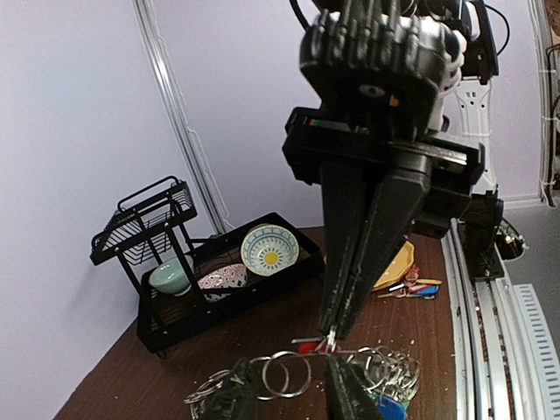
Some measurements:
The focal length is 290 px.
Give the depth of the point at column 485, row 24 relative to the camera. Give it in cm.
That's 29.2 cm.
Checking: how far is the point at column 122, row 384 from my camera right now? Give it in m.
Maybe 0.455 m.
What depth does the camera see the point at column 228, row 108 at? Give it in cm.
I'd say 79.5 cm.
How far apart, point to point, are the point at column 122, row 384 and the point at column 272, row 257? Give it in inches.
About 16.8 in, straight-line.
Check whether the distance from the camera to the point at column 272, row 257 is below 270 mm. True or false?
False.
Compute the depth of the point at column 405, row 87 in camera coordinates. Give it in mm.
60 mm.
